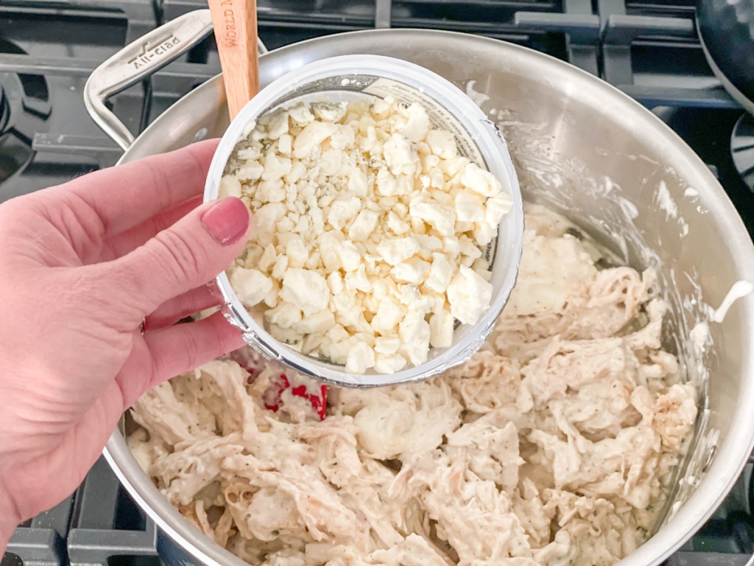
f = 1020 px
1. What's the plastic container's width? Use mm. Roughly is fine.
118 mm
